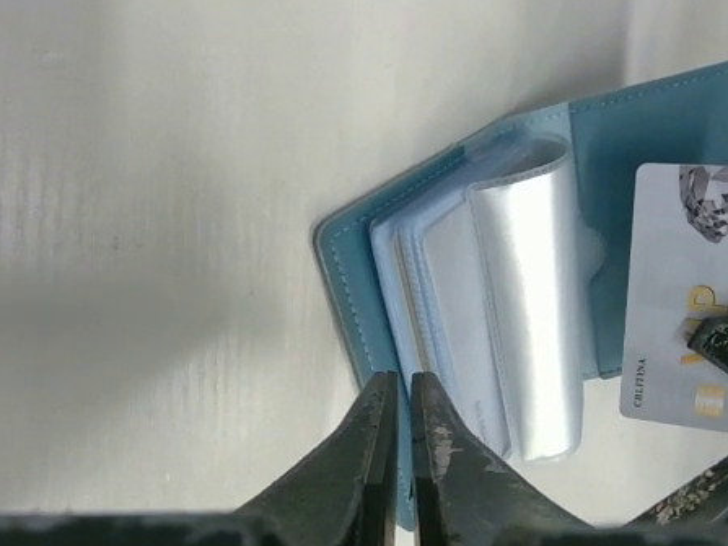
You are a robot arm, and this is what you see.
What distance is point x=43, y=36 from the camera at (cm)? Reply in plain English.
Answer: Point x=43, y=36 has a depth from the camera of 12.3 cm.
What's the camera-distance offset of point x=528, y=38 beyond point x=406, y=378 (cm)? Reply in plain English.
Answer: In this image, point x=528, y=38 is behind point x=406, y=378 by roughly 2.9 cm.
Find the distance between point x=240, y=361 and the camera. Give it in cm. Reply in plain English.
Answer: As far as I can tell, point x=240, y=361 is 16.1 cm from the camera.
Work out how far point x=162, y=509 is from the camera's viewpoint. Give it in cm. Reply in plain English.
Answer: The z-distance from the camera to point x=162, y=509 is 15.3 cm.
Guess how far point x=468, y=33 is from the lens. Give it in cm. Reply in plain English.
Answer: The depth at point x=468, y=33 is 19.7 cm.
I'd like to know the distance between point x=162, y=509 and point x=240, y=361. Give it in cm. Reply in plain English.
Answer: The vector from point x=162, y=509 to point x=240, y=361 has a length of 3.6 cm.
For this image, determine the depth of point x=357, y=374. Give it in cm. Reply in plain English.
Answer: The distance from the camera to point x=357, y=374 comes out to 18.7 cm.
